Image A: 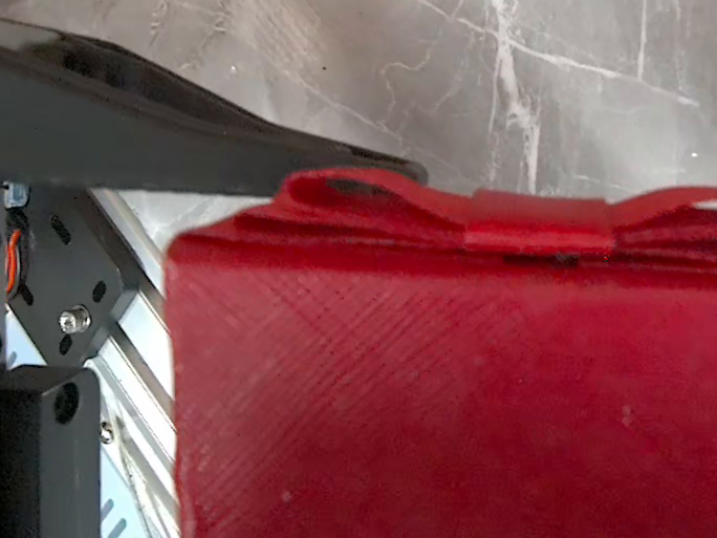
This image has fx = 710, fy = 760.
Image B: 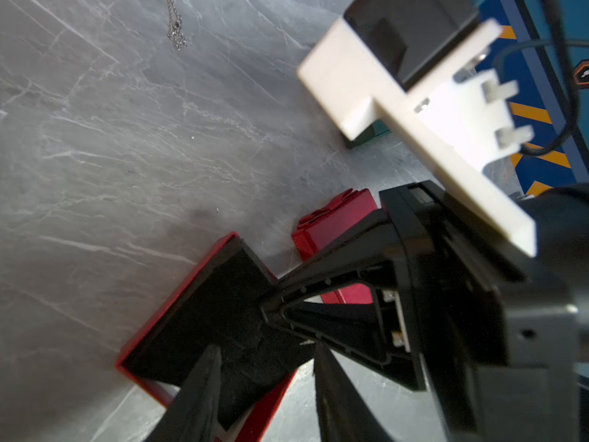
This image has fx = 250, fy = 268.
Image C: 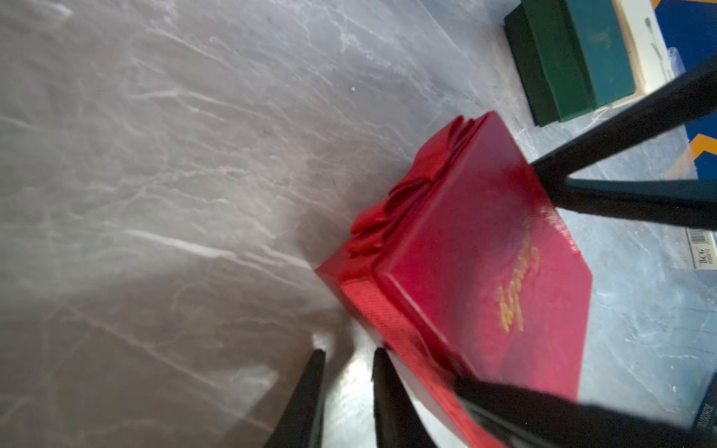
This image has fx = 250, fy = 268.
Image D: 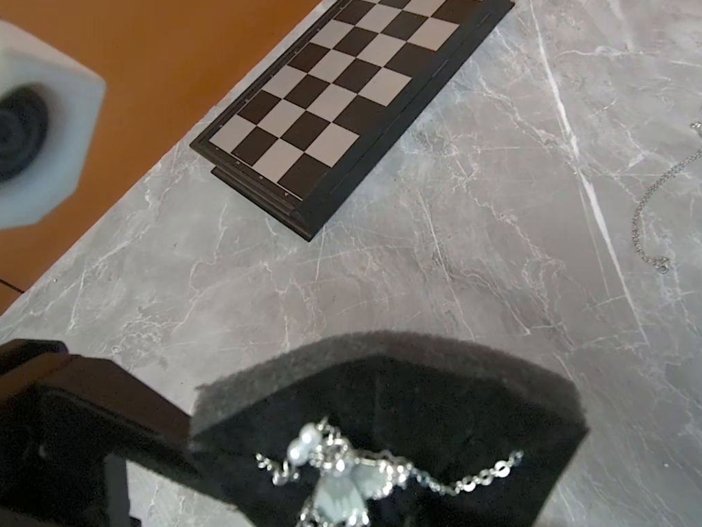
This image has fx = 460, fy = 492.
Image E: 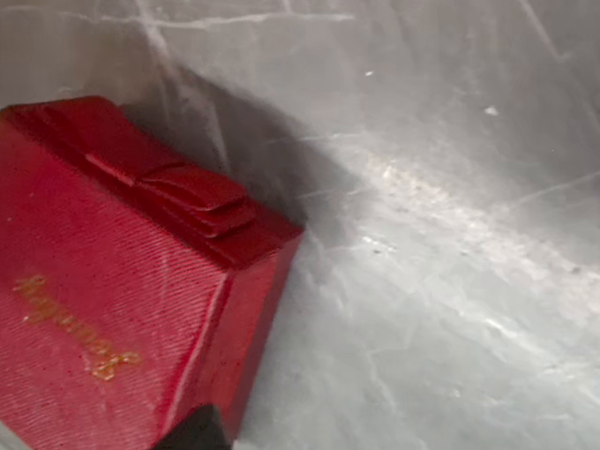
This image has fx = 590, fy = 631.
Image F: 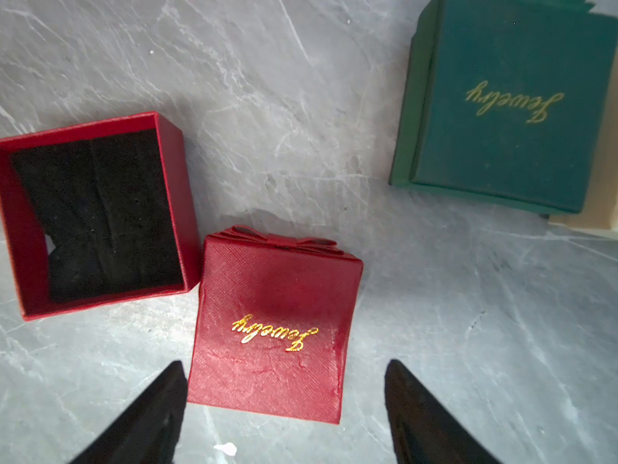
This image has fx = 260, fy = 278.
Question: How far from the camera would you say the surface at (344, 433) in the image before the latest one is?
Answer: 202 mm

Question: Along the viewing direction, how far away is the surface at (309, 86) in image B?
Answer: 84 mm

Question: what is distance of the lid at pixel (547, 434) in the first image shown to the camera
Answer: 73 mm

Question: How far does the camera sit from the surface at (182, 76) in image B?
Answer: 177 mm

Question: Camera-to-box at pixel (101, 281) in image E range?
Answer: 184 mm

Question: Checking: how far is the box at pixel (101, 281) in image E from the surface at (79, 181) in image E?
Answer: 25 mm

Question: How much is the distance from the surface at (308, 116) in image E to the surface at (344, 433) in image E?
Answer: 92 mm

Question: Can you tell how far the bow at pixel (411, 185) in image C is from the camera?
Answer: 74 mm

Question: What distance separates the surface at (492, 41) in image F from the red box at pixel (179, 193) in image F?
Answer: 163 mm

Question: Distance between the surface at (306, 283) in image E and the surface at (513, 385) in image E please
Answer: 68 mm

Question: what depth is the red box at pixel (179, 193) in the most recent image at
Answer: 129 mm

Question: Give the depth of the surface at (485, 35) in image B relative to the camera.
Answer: 75 mm

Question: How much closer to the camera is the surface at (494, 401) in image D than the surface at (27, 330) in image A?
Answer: 311 mm

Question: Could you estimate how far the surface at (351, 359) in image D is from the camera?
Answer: 82 mm

